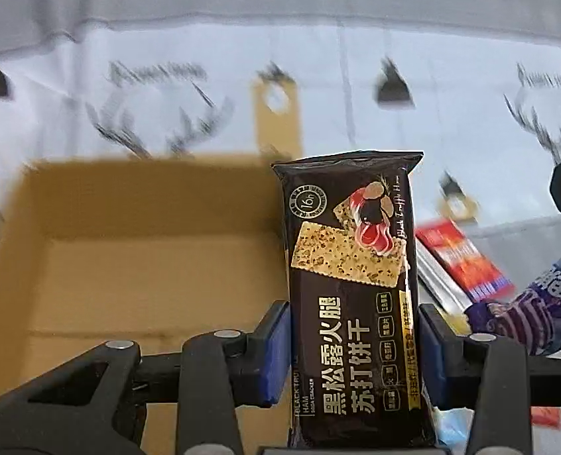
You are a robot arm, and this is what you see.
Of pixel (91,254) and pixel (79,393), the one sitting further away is pixel (91,254).
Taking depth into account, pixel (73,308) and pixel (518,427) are 18 inches apart.
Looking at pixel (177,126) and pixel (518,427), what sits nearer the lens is pixel (518,427).
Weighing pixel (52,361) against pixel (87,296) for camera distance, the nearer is pixel (52,361).
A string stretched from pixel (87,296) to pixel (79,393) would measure 16 inches.
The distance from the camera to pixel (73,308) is 18 inches.
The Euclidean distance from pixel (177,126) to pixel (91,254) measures 8 inches.
